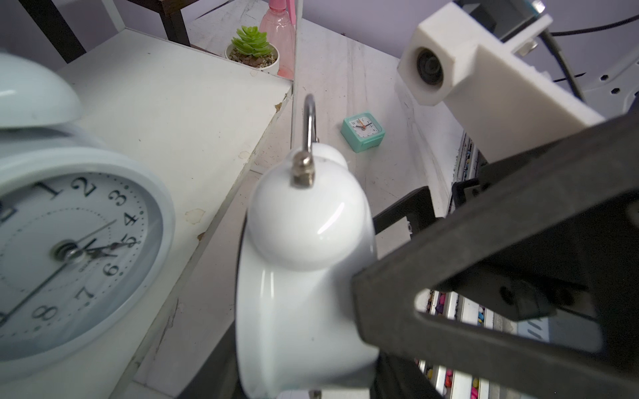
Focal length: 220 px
What's the small square clock's width, in cm?
Roughly 7.0 cm.

what depth is the small square clock at
In cm, please.
Roughly 41.8 cm.

